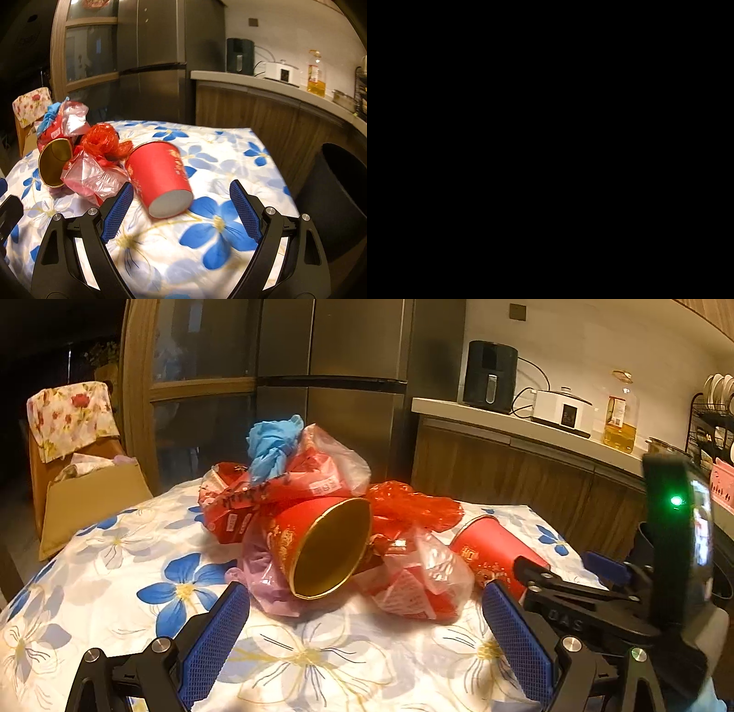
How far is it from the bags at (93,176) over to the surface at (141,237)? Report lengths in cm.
8.8 cm
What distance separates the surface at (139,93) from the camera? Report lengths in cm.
95.7 cm
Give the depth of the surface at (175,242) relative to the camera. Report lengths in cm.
12.4 cm
